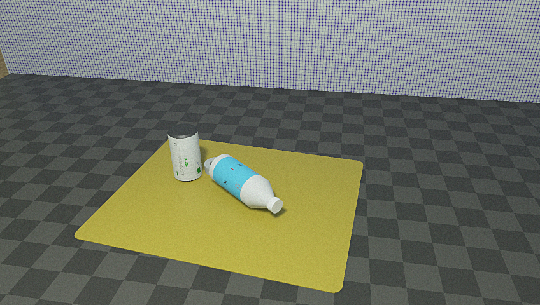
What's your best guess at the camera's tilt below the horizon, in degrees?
31

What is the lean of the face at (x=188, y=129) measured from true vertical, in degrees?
90

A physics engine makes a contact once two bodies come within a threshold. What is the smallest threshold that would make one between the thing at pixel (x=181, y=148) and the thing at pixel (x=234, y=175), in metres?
0.039

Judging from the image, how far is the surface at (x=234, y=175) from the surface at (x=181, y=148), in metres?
0.135

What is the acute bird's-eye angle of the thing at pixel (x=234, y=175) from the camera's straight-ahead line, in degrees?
41

